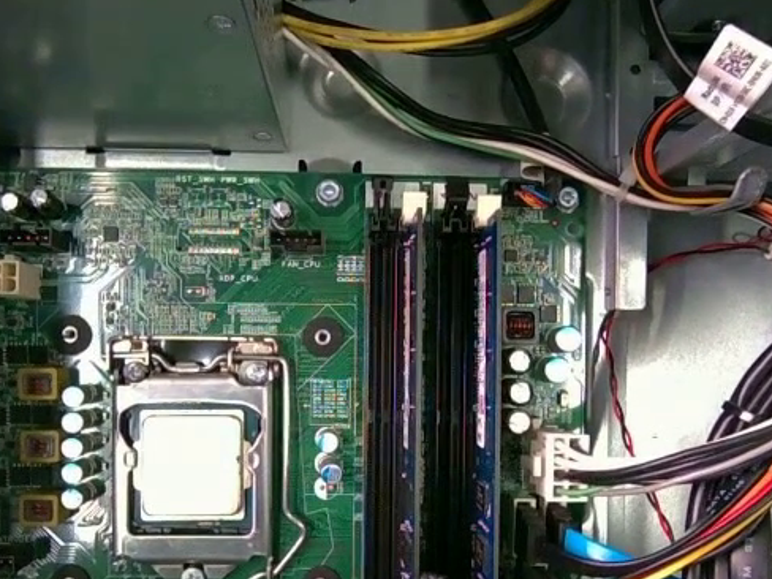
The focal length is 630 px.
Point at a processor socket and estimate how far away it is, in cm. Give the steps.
Pixel: (190, 465)
Edges: (190, 410), (190, 519)
Size in the image = 519 - 410 = 109 px
True size ~ 3.2 cm
Depth = focal length * true size / size in the image = 630 * 3.2 / 109 = 18.5 cm
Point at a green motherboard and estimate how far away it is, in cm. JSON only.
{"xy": [184, 238], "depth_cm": 18.8}
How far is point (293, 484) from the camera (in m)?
0.189
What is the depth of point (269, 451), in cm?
18.4
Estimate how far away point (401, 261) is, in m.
0.183
